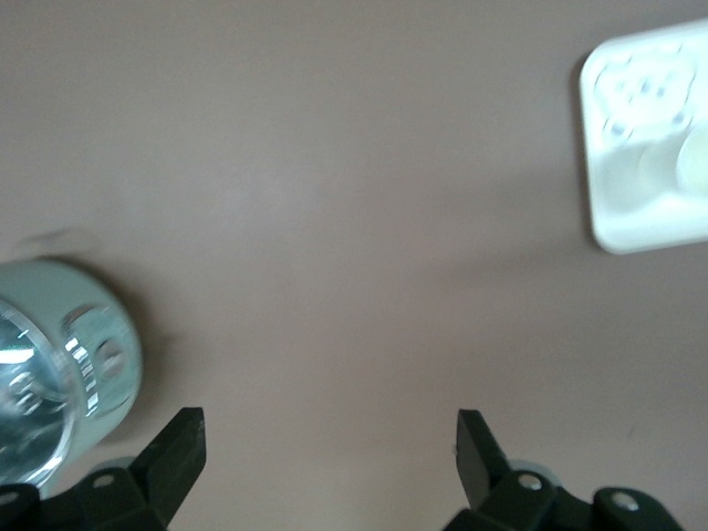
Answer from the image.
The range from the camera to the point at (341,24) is 468 mm.
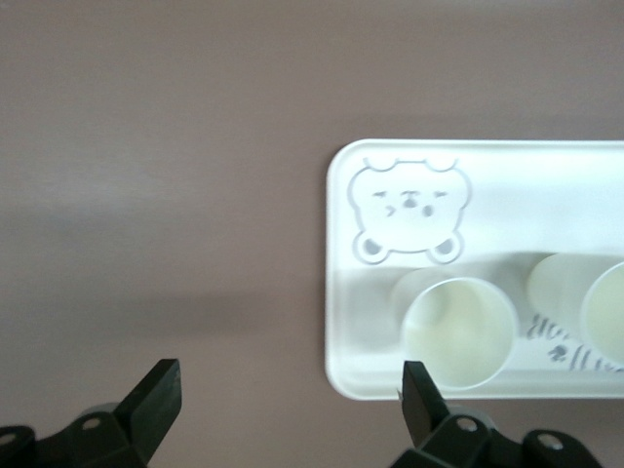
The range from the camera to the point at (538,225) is 322 mm.
